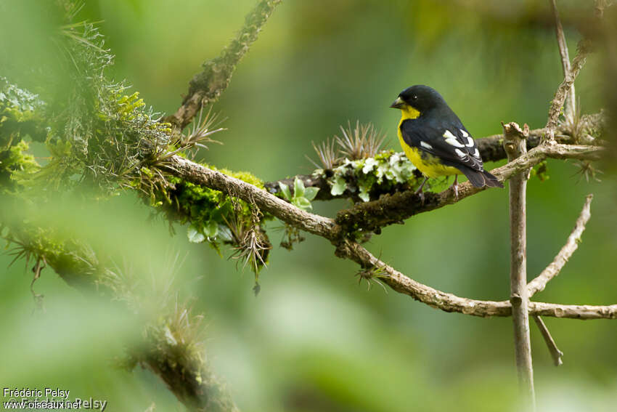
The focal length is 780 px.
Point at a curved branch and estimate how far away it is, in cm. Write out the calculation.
Position in the image: (362, 254)
Opposite edges: (162, 167), (616, 316)
Apparent size = sqrt((616 - 162)^2 + (316 - 167)^2) = 478 px
Actual size ≈ 35.2 cm
Depth = focal length * actual size / apparent size = 780 * 35.2 / 478 = 57.4 cm
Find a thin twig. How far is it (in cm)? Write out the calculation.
Position in the image: (563, 251)
Opposite edges: (531, 296), (593, 196)
Apparent size = sqrt((593 - 531)^2 + (296 - 196)^2) = 118 px
Actual size ≈ 9.9 cm
Depth = focal length * actual size / apparent size = 780 * 9.9 / 118 = 65.4 cm
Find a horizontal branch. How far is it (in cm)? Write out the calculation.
Position in the image: (485, 147)
Opposite edges: (270, 191), (604, 121)
Apparent size = sqrt((604 - 270)^2 + (191 - 121)^2) = 341 px
Actual size ≈ 28.5 cm
Depth = focal length * actual size / apparent size = 780 * 28.5 / 341 = 65.2 cm
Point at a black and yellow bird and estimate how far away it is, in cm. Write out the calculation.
Position in the image: (438, 139)
Opposite edges: (400, 94), (478, 187)
Apparent size = sqrt((478 - 400)^2 + (187 - 94)^2) = 121 px
Actual size ≈ 9.8 cm
Depth = focal length * actual size / apparent size = 780 * 9.8 / 121 = 63.2 cm
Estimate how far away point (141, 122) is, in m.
0.48
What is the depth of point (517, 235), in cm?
59.3
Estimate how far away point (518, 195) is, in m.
0.59
